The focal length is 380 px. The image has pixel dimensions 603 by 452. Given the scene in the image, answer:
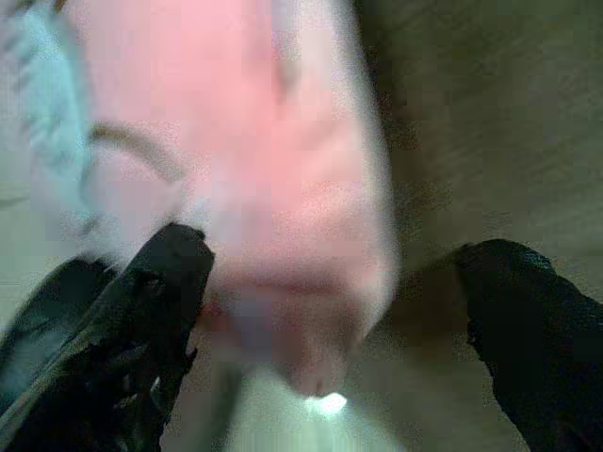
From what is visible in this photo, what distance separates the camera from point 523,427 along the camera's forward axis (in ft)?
0.23

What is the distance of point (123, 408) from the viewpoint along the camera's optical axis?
6.1 centimetres

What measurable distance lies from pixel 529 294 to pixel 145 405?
0.07 m

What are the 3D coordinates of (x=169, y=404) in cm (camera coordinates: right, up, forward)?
(-2.5, -3.3, 7.1)

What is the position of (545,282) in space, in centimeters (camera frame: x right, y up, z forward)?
(4.8, -1.1, 7.5)

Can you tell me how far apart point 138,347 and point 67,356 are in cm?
1.0

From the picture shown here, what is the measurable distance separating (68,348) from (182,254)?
0.04 meters

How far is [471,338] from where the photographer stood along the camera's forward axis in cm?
9.9

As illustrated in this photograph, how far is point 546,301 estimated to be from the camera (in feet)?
0.23

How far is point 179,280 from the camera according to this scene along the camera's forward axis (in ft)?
0.27

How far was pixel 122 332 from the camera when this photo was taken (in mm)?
63

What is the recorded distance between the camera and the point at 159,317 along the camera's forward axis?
7.2 cm

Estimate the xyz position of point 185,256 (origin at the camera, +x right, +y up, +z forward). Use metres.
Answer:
(-0.028, -0.008, 0.091)

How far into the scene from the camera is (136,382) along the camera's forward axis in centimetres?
6.3

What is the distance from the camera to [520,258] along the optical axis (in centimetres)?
8.5
